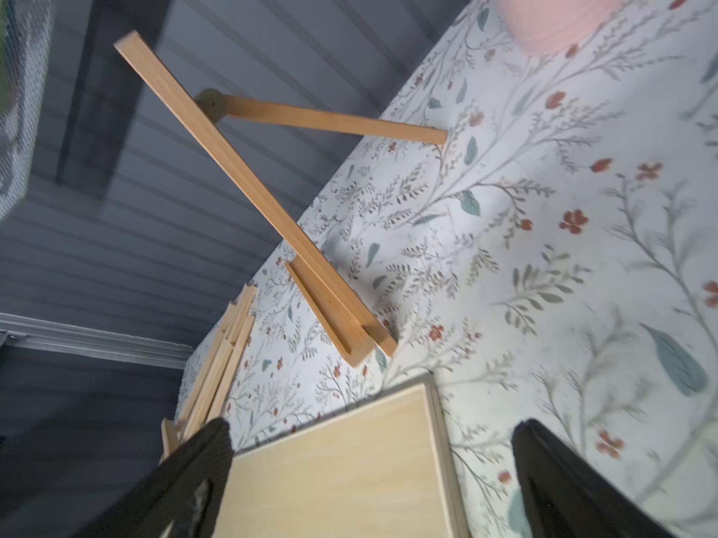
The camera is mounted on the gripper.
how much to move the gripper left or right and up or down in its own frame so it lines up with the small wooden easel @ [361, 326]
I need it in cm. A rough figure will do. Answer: Go 1 cm left and 7 cm down.
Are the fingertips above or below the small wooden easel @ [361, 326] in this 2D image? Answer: The fingertips appear below the small wooden easel @ [361, 326] in the 2D image.
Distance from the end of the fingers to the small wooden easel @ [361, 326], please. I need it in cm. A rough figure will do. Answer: I estimate 16 cm.
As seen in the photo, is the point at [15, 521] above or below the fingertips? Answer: In the photo, the point at [15, 521] is below the fingertips.
